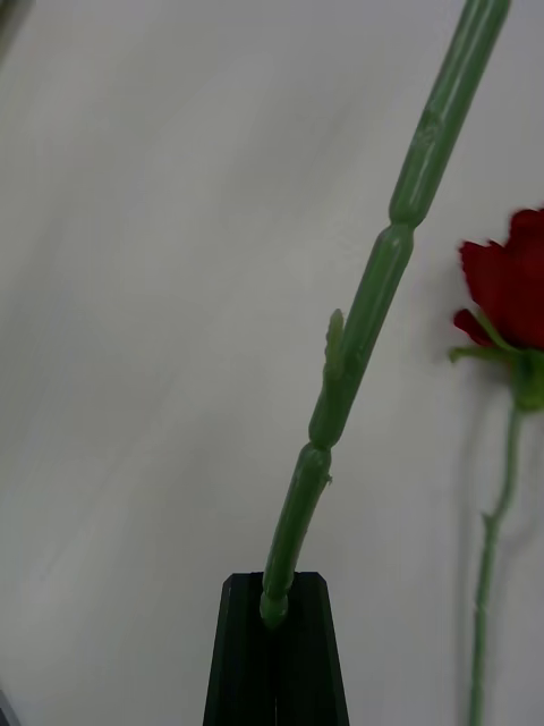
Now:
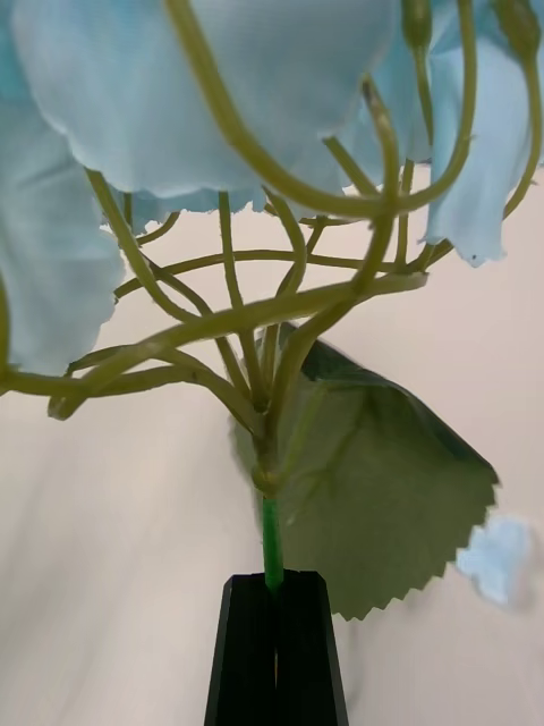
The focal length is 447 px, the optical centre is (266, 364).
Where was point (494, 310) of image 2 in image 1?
out of view
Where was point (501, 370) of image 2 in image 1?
out of view
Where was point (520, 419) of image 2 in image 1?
out of view
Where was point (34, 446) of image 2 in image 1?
[41, 201]
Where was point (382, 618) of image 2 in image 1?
out of view
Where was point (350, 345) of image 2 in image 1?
out of view
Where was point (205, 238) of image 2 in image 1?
out of view
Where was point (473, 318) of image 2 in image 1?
out of view
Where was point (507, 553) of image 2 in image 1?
out of view
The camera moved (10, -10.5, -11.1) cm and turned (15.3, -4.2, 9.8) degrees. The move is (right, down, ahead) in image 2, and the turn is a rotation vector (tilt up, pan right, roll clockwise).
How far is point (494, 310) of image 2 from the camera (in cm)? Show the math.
Same point in image 1: out of view, so can't triangulate
Estimated depth ≈ 32.6 cm
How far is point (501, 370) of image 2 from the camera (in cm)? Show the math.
Same point in image 1: out of view, so can't triangulate
Estimated depth ≈ 30.9 cm
